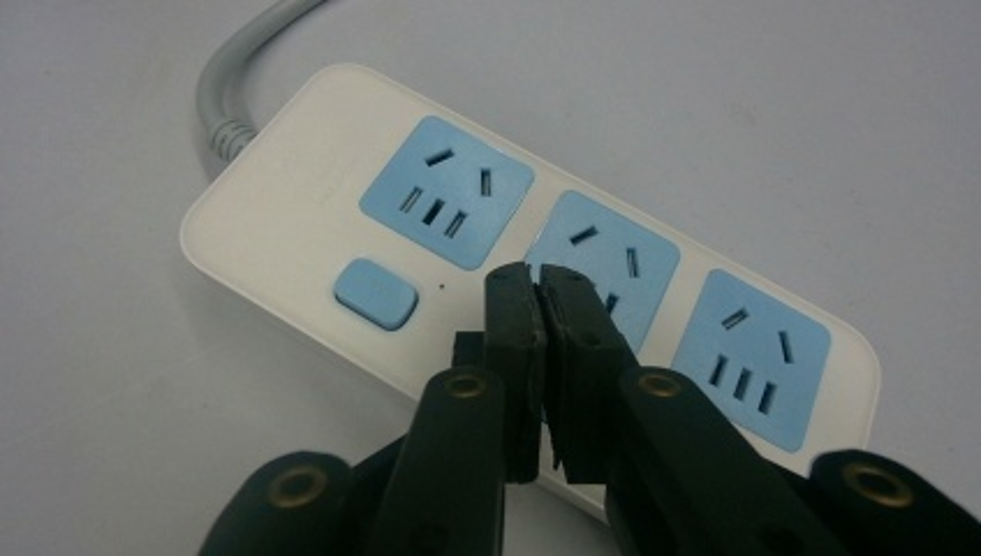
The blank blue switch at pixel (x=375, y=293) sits 11.4 centimetres from the camera.
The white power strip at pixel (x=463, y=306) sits 11.6 centimetres from the camera.
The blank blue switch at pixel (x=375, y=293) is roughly 1.2 centimetres across.
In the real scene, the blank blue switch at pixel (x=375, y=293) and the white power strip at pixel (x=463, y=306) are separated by 2.0 centimetres, point to point.
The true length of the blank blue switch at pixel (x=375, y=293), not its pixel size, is 1.8 centimetres.
